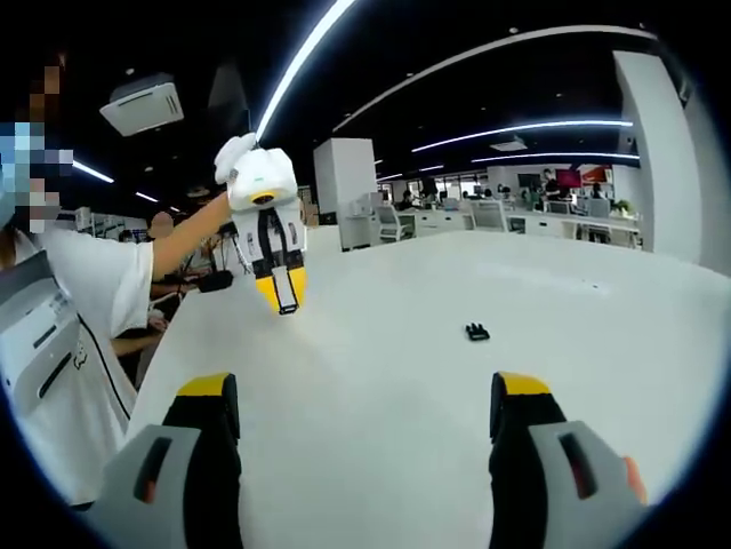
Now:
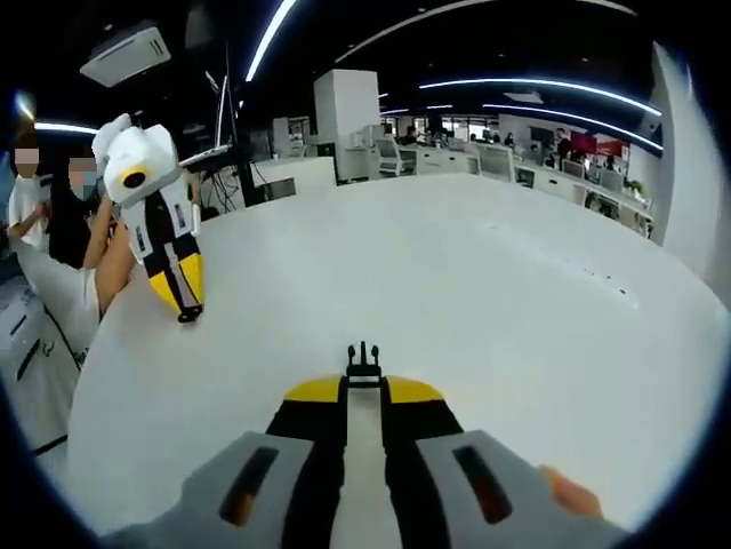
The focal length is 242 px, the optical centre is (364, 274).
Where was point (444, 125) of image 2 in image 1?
[437, 186]
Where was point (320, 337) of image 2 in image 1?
[387, 335]
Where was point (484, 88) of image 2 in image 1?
[472, 144]
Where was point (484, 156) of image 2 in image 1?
[478, 211]
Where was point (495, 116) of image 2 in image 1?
[483, 170]
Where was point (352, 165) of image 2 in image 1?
[353, 233]
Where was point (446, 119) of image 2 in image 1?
[438, 180]
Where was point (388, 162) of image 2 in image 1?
[389, 229]
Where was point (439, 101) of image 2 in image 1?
[430, 162]
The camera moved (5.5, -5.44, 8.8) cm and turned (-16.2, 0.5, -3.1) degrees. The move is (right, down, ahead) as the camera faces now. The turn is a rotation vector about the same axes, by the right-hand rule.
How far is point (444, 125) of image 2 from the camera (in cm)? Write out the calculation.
In image 1: (437, 186)
Lens distortion: too large to triangulate
Estimated depth ≈ 452.9 cm
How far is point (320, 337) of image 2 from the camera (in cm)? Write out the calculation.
In image 1: (387, 335)
Lens distortion: small
With the camera's turn undone = (387, 335) rotated by (16.2, -0.5, 3.1) degrees = (383, 266)
Disparity in y = 266 − 337 = -71 px
Pixels from centre = 266 − 274 = -8 px
Depth = (focal length × move down − pixels from centre × move ahead) / disparity = (242 × (-5.44) − (-8) × 8.8) / (-71) = (-1316.48 − (-70.4)) / (-71) = -1246.08 / (-71) = 17.6 cm
